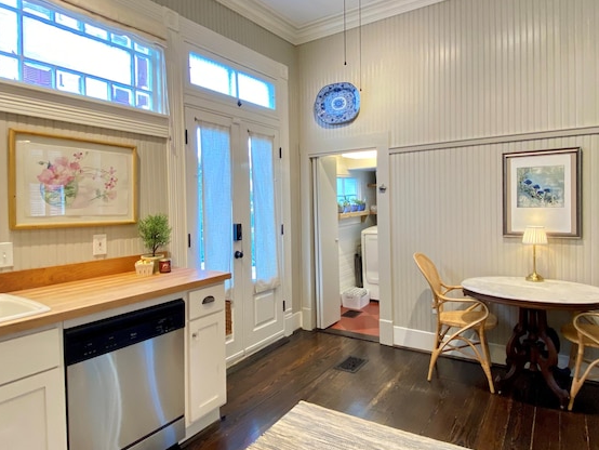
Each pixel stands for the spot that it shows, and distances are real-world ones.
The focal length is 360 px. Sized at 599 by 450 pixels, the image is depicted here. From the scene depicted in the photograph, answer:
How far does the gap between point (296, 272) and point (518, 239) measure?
2247 mm

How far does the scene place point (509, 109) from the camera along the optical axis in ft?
9.90

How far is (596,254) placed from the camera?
2.74m

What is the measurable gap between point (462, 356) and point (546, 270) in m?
1.05

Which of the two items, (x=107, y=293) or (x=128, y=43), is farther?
(x=128, y=43)

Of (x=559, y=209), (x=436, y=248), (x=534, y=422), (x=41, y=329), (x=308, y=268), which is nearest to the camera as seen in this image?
(x=41, y=329)

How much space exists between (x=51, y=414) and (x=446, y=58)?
148 inches

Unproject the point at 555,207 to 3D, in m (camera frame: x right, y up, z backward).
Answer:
(2.05, 0.14, -2.86)

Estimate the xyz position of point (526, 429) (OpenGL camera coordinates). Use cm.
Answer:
(141, -127, -225)

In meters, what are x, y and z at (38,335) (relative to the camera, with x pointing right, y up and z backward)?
(-1.09, -0.46, -1.56)

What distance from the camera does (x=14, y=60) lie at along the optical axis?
2.02m

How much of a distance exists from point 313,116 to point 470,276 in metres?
2.35

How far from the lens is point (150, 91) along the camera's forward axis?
269 cm

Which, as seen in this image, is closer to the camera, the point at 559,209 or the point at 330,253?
the point at 559,209

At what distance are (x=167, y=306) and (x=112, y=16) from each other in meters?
1.91

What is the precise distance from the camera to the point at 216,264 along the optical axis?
3.18 meters

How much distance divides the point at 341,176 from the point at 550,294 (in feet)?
11.0

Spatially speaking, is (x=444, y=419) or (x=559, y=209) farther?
(x=559, y=209)

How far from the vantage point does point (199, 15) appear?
9.91ft

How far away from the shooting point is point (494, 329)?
3.19 metres

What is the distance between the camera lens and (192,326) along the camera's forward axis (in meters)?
2.24

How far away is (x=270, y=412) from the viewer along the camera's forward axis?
2536 mm

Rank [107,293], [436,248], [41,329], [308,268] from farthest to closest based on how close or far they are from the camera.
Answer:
1. [308,268]
2. [436,248]
3. [107,293]
4. [41,329]
